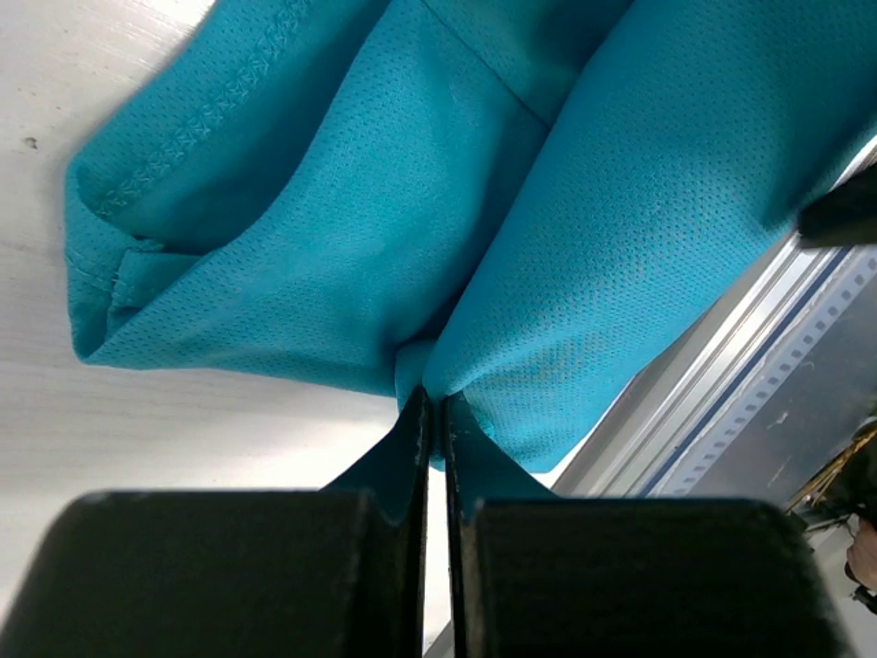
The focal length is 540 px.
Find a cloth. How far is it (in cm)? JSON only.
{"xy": [343, 206], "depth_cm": 11.4}
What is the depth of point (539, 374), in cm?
14.0
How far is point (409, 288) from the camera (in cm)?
13.8
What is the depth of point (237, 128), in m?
0.104
